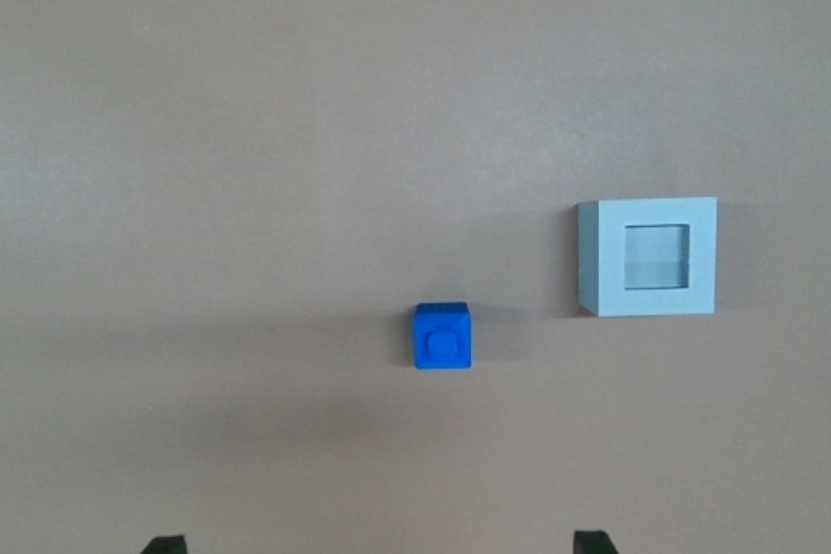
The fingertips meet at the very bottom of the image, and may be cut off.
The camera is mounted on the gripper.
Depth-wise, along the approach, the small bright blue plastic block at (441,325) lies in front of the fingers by 37 centimetres.
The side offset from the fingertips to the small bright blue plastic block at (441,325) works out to 2 centimetres to the right.
